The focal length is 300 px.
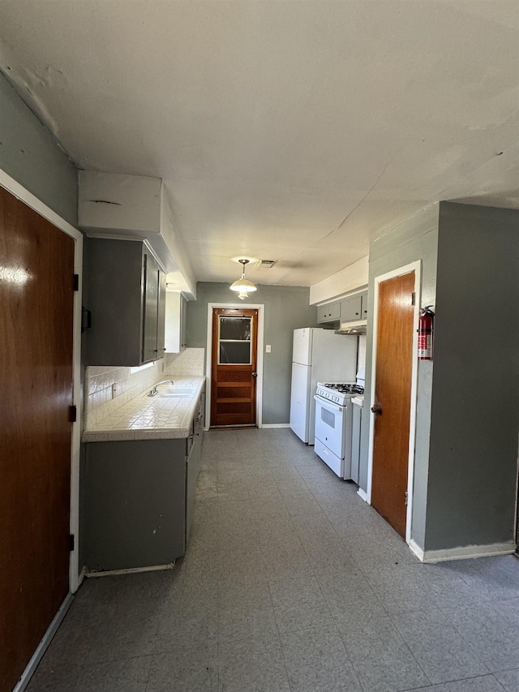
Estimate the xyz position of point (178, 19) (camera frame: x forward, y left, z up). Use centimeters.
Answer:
(87, 24, 96)

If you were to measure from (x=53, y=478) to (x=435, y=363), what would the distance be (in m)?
2.36

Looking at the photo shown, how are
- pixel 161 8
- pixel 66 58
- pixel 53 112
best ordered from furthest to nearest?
pixel 53 112, pixel 66 58, pixel 161 8

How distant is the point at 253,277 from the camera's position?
4.46 meters

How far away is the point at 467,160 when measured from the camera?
149 centimetres

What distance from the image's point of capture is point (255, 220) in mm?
2346

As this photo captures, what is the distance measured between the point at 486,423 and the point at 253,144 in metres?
2.32

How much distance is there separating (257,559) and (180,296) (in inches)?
118

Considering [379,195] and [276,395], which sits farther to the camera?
[276,395]

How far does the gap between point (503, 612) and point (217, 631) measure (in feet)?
5.20

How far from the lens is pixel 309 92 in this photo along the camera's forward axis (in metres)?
1.11

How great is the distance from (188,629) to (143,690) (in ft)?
0.99

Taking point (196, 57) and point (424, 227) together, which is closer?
point (196, 57)

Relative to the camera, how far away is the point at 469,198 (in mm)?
1900

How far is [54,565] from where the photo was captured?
151 cm

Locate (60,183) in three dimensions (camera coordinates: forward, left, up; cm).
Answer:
(152, 102, 83)

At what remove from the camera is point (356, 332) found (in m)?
3.94

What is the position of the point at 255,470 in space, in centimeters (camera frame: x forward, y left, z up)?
(337, 4, -142)

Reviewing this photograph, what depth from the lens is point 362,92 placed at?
3.60 feet

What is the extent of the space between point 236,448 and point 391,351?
2517mm

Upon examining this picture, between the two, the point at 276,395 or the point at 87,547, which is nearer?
the point at 87,547

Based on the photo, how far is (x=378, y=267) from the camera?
8.88 ft

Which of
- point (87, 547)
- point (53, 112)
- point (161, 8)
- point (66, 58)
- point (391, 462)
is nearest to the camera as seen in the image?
point (161, 8)
